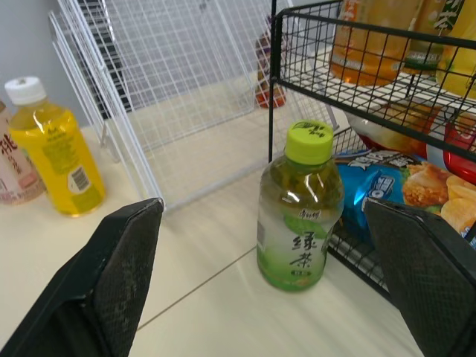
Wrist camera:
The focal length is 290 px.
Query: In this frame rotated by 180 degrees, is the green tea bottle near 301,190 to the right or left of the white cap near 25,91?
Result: left
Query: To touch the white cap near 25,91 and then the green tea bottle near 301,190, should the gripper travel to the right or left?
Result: right
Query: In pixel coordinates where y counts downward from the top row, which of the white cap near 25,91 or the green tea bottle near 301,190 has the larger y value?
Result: the green tea bottle
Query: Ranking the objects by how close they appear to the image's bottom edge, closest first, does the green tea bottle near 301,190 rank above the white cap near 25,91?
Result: yes
